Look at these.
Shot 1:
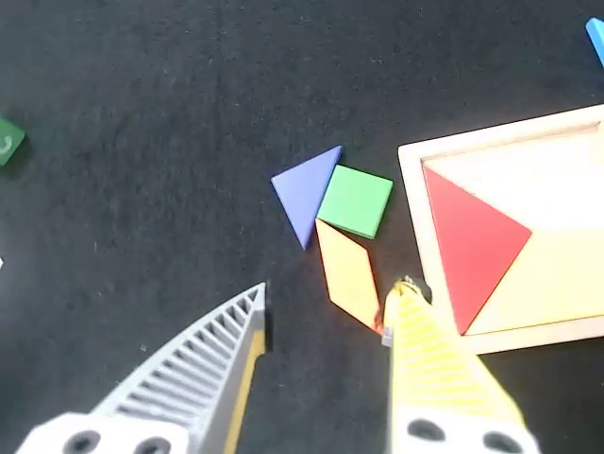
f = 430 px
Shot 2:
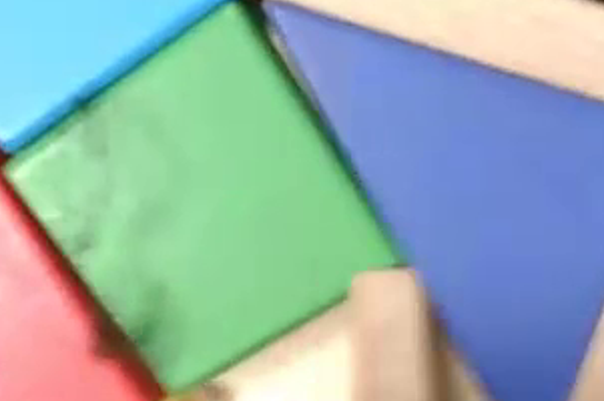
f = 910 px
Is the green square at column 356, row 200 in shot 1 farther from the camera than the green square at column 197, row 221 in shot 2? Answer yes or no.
Yes

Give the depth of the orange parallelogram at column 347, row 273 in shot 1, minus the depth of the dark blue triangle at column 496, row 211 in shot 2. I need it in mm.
122 mm

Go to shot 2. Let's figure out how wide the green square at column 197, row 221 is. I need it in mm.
About 38 mm

